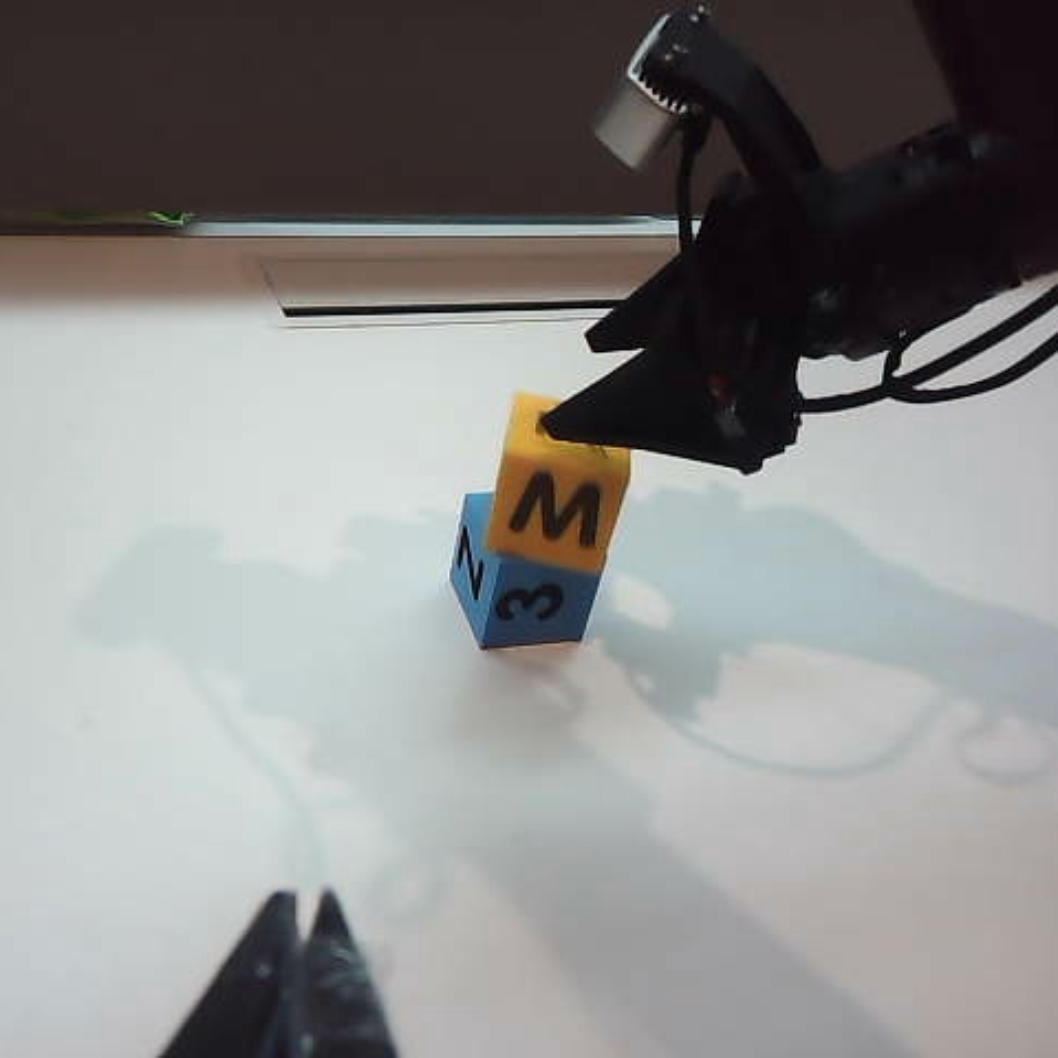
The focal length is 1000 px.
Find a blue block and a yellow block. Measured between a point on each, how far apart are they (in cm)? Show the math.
Blue block: at (519, 600), depth ≈ 43.1 cm
Yellow block: at (556, 505), depth ≈ 40.1 cm
Difference across the image ≈ 4.2 cm
Depth difference = 43.1 - 40.1 = 3.0 cm
Distance = sqrt(difference across the image^2 + depth difference^2) = sqrt(4.2^2 + 3.0^2) = 5.2 cm
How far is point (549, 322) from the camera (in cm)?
72.2
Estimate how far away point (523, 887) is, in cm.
35.2
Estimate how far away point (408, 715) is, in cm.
40.8
